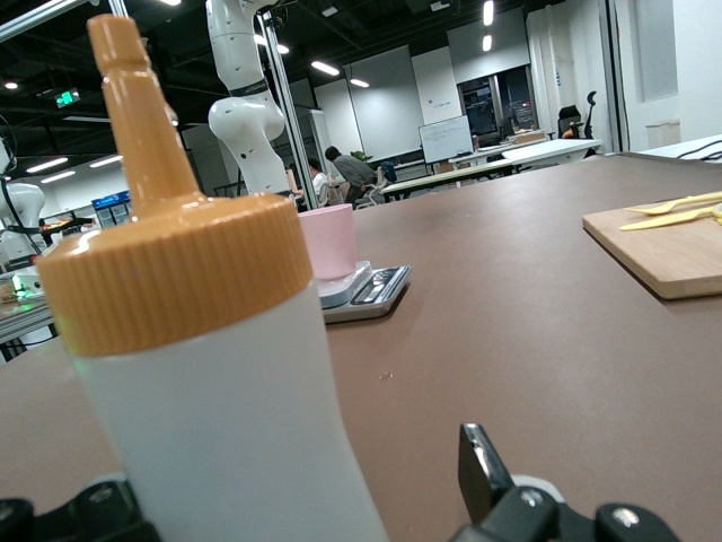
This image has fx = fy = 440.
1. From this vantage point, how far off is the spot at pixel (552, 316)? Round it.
38 centimetres
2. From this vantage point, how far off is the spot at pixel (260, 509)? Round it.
9 centimetres
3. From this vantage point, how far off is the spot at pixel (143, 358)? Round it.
8 centimetres
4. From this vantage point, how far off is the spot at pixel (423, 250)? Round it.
76 centimetres
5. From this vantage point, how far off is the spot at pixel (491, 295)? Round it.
46 centimetres
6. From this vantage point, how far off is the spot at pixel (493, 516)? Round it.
10 centimetres
